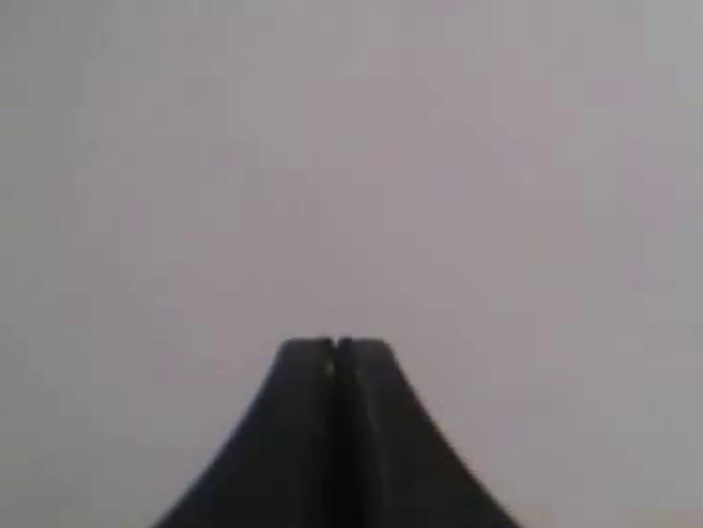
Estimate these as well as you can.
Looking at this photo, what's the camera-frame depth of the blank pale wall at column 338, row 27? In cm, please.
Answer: 60.0 centimetres
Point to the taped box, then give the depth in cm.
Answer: No taped box in this image
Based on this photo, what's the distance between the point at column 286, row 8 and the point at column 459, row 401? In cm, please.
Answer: 33.6 centimetres
